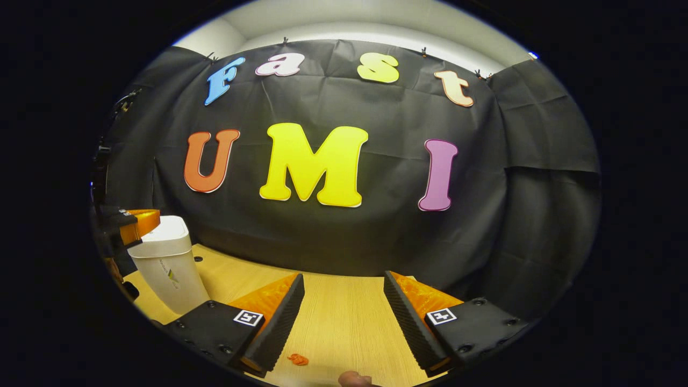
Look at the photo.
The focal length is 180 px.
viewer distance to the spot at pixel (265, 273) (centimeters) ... 56
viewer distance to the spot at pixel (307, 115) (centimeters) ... 55
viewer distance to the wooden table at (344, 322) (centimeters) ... 37
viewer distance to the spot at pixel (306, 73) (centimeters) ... 55
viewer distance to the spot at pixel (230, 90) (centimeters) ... 53
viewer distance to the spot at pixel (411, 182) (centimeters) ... 57
